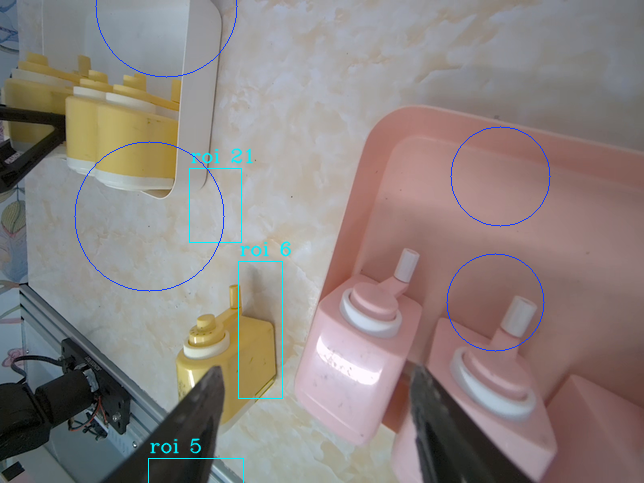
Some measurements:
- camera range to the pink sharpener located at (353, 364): 14 centimetres
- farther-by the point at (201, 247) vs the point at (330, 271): 11 centimetres
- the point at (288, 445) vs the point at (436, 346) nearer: the point at (436, 346)
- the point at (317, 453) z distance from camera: 27 centimetres
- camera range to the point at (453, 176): 18 centimetres
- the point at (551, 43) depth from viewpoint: 15 centimetres
